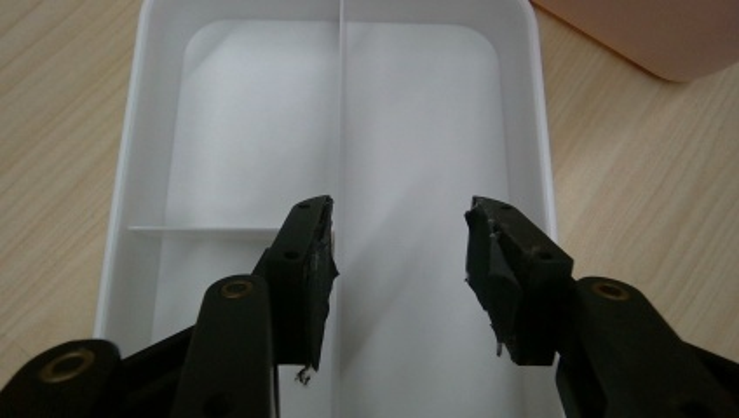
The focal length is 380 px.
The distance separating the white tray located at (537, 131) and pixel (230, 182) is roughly 5.0 inches.
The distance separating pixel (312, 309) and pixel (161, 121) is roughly 4.9 inches.
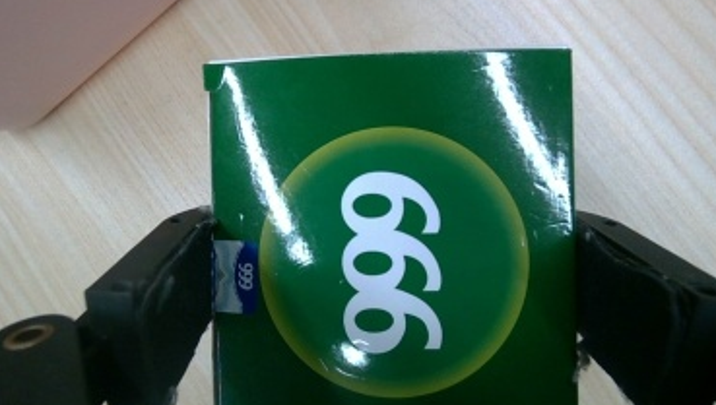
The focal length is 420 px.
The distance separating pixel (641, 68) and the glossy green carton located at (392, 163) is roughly 5.2 inches.
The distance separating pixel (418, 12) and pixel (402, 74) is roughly 3.9 inches.
